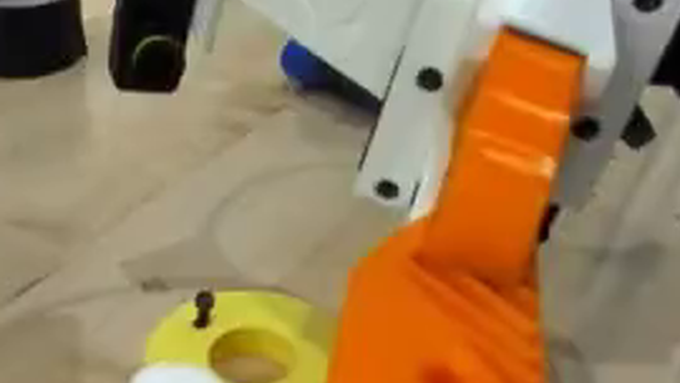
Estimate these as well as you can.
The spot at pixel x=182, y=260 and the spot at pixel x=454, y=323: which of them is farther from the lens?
the spot at pixel x=182, y=260

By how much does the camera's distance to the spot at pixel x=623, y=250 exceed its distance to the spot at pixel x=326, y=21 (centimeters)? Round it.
20 cm

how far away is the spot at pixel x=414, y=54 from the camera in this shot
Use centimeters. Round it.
27 cm

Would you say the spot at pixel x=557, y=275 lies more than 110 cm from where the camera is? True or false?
false

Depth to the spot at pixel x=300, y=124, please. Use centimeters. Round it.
60 cm

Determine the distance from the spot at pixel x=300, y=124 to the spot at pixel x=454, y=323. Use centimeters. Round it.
43 cm

